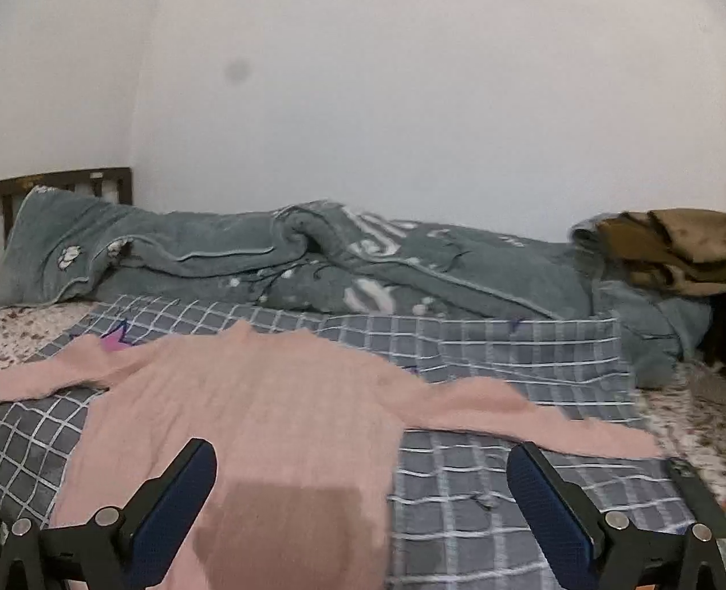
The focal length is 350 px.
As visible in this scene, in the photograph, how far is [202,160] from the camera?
1065 mm

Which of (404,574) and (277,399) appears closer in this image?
(404,574)

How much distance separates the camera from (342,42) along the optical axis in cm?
89.1

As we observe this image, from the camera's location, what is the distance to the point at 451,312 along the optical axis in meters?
0.630

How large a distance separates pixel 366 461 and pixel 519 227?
0.853 meters

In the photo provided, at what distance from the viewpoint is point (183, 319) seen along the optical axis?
1.867ft

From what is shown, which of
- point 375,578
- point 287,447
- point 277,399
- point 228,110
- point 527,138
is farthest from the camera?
point 228,110

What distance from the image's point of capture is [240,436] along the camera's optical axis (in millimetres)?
317

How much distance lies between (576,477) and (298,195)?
99.6cm

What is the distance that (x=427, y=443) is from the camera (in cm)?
34.6

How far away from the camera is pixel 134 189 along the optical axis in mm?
1133

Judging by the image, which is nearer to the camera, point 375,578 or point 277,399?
point 375,578

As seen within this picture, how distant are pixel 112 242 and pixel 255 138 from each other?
574 millimetres

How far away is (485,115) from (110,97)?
1276 millimetres

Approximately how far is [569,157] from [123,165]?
1.538m

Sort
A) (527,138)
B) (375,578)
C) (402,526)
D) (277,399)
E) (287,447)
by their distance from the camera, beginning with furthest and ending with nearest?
(527,138) > (277,399) > (287,447) > (402,526) > (375,578)

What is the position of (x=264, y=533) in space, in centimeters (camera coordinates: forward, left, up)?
(21.7, 7.6, -17.9)

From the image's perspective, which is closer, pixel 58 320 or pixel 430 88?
pixel 58 320

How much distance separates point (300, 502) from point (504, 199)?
3.060 feet

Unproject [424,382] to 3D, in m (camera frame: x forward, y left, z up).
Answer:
(0.476, -0.086, -0.121)

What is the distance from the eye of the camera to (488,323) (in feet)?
1.914

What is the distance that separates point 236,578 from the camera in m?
0.180

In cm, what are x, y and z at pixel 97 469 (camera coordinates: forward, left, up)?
(23.8, 25.9, -15.6)
